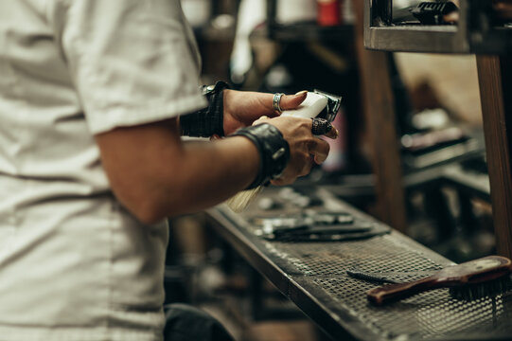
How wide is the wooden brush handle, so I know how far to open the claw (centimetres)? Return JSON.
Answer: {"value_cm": 2}
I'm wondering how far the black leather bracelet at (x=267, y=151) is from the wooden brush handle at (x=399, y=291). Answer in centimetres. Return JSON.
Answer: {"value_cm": 27}
